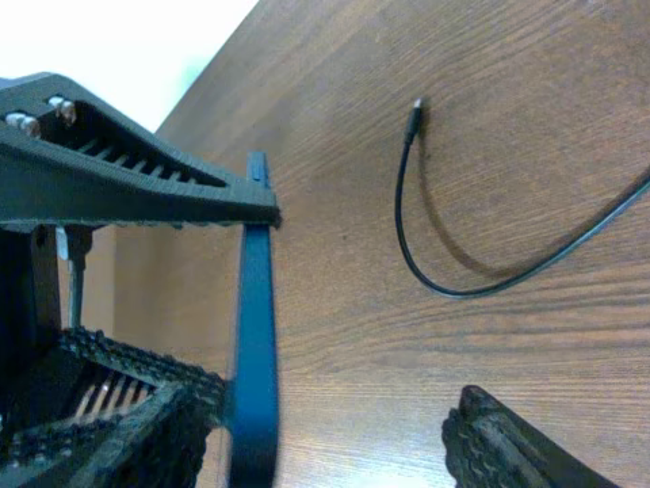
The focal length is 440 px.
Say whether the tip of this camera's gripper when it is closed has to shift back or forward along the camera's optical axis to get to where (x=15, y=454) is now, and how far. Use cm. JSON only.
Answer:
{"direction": "forward", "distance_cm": 3.4}

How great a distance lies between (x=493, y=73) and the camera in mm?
268

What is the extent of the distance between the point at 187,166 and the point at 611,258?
19.9 centimetres

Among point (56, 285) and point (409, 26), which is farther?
point (409, 26)

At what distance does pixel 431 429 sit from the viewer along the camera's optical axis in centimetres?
28.2

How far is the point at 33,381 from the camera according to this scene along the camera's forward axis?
154 mm

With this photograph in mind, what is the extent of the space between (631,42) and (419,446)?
260 mm

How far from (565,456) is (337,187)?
12.77 inches

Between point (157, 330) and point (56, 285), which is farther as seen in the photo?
point (157, 330)

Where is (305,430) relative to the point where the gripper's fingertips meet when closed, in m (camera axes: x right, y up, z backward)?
(-0.018, -0.128, -0.288)

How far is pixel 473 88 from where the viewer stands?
0.279 meters

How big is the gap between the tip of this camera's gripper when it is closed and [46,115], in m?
0.102

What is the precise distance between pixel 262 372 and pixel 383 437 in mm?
257

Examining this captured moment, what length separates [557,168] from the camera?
23.4 cm

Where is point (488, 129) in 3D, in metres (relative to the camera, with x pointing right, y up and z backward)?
(0.100, 0.070, -0.268)

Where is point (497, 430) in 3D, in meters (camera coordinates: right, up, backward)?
(0.028, -0.031, -0.072)

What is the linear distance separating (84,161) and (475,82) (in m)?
0.248

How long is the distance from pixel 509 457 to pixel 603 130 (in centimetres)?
20.8

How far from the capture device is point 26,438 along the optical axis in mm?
135

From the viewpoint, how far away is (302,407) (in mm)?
387

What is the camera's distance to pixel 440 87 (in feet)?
0.981

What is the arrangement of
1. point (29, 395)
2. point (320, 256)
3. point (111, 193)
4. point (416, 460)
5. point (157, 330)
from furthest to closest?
point (157, 330)
point (320, 256)
point (416, 460)
point (29, 395)
point (111, 193)

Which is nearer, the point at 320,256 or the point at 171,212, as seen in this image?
the point at 171,212

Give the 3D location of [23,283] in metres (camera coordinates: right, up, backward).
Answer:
(-0.101, -0.013, -0.147)

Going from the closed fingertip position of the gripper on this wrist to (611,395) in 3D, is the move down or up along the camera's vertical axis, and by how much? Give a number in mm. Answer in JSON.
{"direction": "down", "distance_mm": 37}

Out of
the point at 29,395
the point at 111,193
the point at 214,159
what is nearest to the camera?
the point at 111,193

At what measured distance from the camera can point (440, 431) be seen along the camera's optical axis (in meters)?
0.274
